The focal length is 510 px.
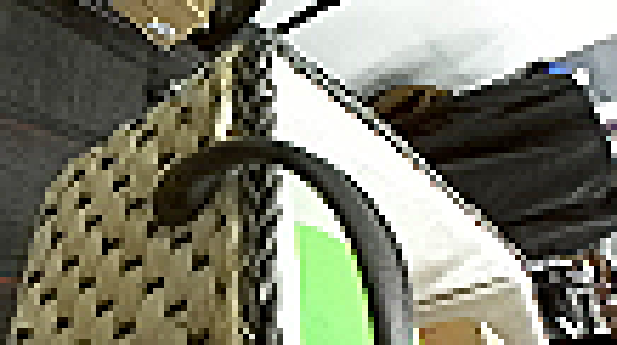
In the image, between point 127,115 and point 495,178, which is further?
point 495,178

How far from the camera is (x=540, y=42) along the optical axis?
1.924 meters

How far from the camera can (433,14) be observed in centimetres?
174.4

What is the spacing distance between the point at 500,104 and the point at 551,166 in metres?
0.269

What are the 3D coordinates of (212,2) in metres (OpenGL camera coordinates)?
(-0.212, 0.373, -1.109)

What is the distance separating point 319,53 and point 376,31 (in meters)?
0.220

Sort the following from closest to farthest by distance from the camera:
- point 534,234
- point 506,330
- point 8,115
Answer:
point 506,330, point 8,115, point 534,234

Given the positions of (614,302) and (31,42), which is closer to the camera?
(31,42)

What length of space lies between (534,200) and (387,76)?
79.4 centimetres

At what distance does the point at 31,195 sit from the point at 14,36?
36.0 centimetres

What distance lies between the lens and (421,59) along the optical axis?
196.6 cm

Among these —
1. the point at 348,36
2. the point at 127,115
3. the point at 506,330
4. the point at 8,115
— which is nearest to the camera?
the point at 506,330

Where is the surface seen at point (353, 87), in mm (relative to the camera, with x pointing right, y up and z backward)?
(184, 349, -2106)

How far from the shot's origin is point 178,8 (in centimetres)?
105.1

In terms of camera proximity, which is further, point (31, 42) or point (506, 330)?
point (31, 42)

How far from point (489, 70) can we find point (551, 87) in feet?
1.640

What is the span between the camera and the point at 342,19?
1.741m

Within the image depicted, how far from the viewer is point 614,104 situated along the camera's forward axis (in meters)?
2.385

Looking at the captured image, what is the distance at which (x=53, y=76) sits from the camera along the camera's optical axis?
1131mm

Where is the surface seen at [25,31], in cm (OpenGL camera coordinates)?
(-63.2, 31.6, -110.3)

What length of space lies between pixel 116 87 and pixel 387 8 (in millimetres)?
928

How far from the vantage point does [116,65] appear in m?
1.288

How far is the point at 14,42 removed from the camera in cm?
107.5
